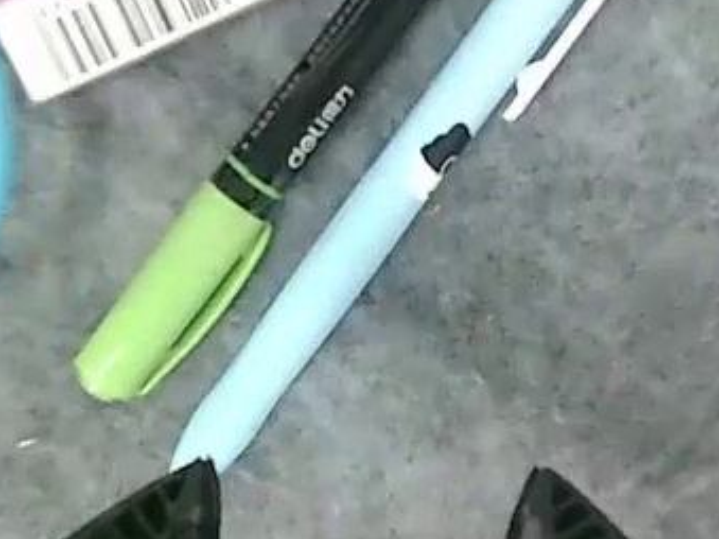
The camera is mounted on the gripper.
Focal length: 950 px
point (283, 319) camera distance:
16.2 cm
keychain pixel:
keychain not found
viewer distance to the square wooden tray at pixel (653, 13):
not in the image
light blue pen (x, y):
(423, 172)
